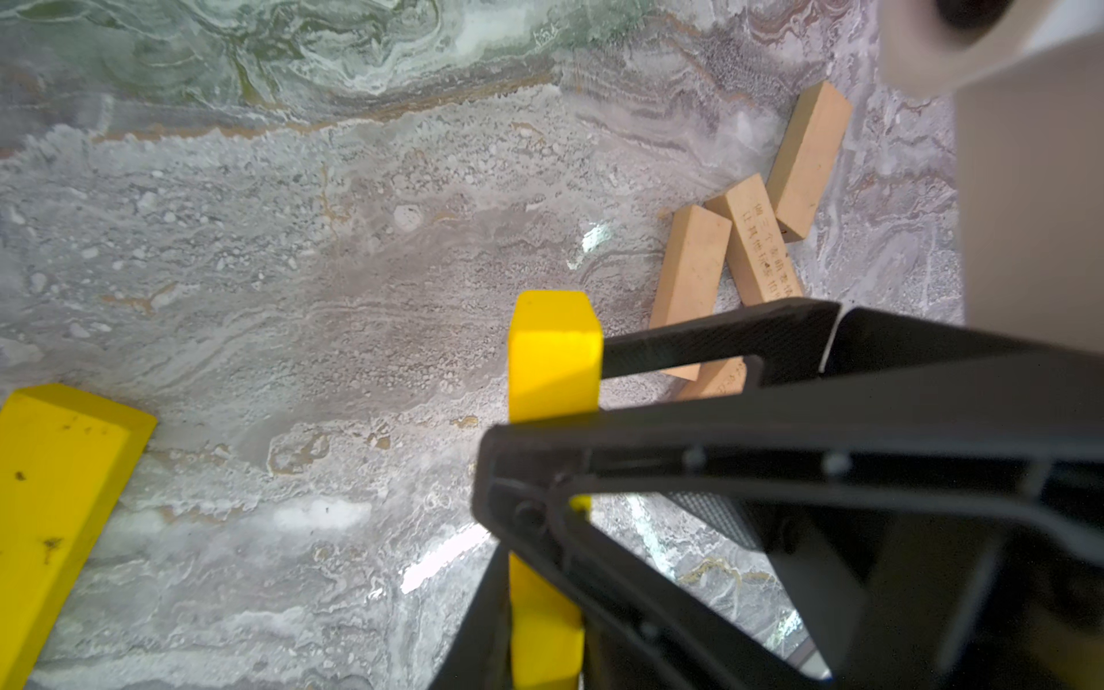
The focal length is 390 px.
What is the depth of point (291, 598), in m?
0.149
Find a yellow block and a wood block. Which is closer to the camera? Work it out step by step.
Yellow block: pixel (554, 326), depth: about 5.8 cm
Wood block: pixel (802, 164), depth: about 19.9 cm
Depths: 5.8 < 19.9
Answer: yellow block
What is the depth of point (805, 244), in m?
0.222
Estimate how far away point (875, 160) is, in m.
0.236
